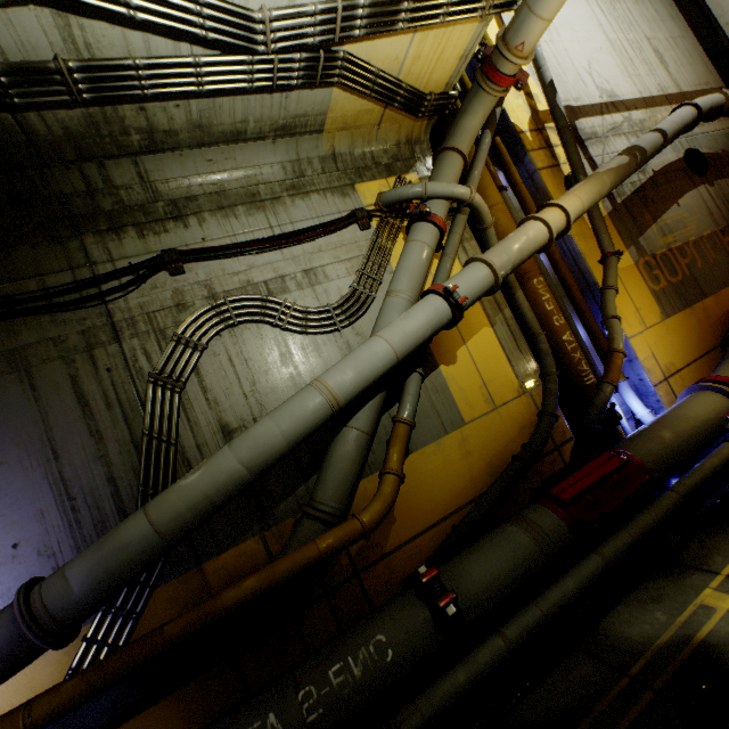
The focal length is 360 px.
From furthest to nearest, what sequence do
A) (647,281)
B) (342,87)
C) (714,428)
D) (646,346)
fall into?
1. (647,281)
2. (646,346)
3. (714,428)
4. (342,87)

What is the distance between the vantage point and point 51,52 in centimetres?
348

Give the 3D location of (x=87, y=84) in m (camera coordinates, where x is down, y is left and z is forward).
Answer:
(-2.90, 2.87, 3.78)

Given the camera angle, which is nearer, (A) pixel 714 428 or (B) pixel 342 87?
(B) pixel 342 87

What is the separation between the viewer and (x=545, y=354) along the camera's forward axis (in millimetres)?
6352

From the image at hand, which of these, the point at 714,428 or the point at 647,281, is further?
the point at 647,281

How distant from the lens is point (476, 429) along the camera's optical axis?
5875 millimetres

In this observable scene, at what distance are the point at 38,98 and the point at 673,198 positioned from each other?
12341 mm

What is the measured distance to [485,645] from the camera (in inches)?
139

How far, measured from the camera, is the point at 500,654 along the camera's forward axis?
3451 mm

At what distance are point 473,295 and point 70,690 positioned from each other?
5.69m

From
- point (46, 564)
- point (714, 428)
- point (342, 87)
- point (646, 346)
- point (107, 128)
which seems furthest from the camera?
point (646, 346)

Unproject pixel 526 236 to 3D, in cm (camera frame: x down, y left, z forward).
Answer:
(-195, -247, 554)

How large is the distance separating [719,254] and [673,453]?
7.05m

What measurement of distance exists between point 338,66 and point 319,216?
1947mm

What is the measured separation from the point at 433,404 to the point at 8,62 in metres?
6.05

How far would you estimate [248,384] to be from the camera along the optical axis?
5000 mm

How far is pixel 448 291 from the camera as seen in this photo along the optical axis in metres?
4.65

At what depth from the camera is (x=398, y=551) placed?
5.05 m

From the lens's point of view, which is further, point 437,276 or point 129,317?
point 437,276

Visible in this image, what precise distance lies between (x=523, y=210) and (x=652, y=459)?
530 cm

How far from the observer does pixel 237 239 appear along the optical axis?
545 centimetres

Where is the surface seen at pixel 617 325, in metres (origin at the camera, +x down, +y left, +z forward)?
(-0.72, -4.61, 6.64)
